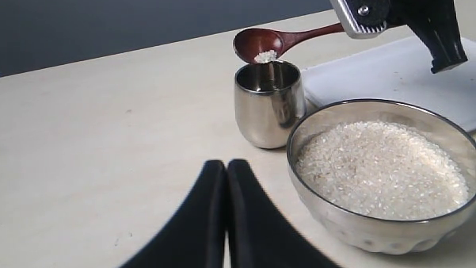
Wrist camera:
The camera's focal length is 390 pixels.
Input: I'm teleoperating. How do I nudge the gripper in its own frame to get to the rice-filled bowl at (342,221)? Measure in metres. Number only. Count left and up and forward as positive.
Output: [-0.084, -0.115, 0.125]
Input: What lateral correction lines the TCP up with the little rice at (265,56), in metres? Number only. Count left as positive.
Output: -0.048
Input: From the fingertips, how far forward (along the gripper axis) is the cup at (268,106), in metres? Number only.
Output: 0.261
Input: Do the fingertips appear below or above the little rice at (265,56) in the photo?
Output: below
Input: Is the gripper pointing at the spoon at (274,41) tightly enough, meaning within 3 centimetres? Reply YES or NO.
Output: NO
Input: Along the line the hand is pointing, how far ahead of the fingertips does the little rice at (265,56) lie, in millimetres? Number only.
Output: 322
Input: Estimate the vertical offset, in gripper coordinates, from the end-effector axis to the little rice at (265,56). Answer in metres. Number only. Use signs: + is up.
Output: -0.052
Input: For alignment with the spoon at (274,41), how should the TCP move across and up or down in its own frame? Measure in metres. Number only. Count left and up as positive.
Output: [-0.060, -0.038]
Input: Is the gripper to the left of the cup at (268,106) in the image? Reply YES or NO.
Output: YES
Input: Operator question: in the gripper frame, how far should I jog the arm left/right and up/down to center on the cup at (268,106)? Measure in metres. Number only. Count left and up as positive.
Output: [-0.047, -0.086]
